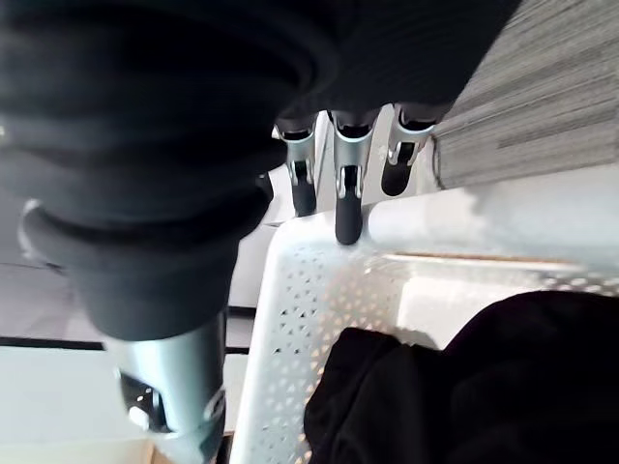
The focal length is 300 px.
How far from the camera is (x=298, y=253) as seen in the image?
24.3 cm

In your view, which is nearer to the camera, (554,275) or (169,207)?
(169,207)

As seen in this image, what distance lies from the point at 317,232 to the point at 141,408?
0.14m

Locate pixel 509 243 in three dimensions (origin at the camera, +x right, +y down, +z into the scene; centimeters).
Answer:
(7.5, -0.1, 10.7)

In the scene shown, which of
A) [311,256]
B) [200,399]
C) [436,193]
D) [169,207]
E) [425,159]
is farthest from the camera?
[425,159]

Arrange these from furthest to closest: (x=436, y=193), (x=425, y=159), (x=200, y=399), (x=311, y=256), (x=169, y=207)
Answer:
(x=425, y=159)
(x=311, y=256)
(x=436, y=193)
(x=200, y=399)
(x=169, y=207)

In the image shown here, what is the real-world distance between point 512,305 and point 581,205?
0.11 metres

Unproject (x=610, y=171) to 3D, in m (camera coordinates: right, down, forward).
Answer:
(0.090, -0.022, 0.086)

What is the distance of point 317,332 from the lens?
27.0cm

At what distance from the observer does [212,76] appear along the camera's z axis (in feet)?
0.16

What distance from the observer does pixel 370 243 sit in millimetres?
162

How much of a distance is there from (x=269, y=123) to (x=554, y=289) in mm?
191

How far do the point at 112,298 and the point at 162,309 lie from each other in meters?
0.01

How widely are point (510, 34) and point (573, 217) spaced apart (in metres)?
1.31

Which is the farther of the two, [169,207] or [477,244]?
[477,244]

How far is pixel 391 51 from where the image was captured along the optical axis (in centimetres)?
6.3

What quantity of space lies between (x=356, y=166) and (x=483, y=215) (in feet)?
0.18

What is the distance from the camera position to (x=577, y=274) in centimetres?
15.2

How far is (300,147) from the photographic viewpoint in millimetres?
145

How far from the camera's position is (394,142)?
139 millimetres

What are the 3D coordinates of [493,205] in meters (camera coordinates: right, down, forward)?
(0.070, -0.015, 0.109)

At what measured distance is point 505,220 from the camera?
0.11 metres

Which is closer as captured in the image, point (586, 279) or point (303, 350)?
point (586, 279)
